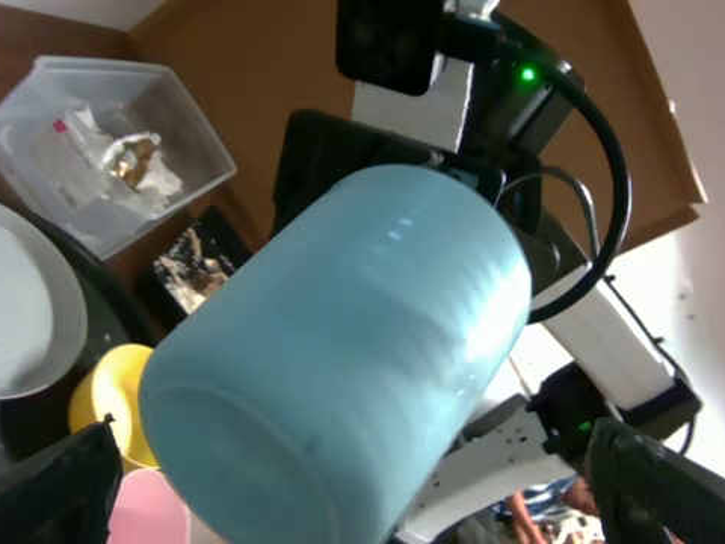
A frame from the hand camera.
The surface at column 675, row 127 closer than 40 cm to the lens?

no

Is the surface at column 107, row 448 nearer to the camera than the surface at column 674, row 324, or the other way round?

surface at column 107, row 448

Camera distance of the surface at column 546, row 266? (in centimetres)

30.5

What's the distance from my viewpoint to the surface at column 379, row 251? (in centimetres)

10.5

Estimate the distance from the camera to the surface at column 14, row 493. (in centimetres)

6.7

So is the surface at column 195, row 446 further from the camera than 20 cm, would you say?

no

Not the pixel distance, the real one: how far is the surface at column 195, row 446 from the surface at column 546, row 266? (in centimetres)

26.1

